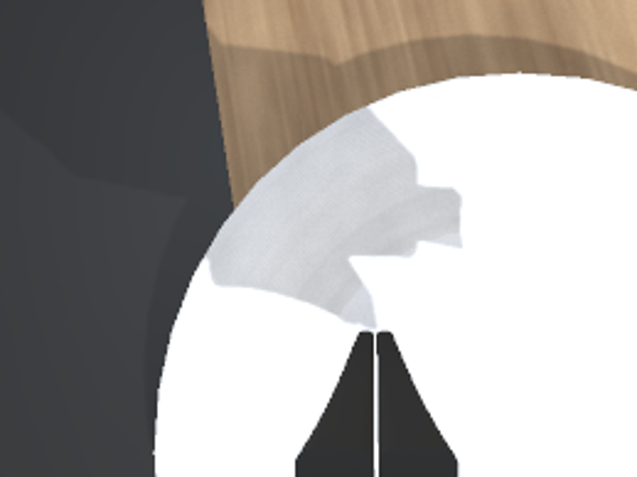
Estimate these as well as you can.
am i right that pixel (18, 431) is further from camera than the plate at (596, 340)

yes

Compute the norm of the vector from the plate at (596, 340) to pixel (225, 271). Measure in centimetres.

10.3

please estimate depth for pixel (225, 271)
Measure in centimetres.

16.6

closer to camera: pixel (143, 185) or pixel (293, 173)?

pixel (293, 173)

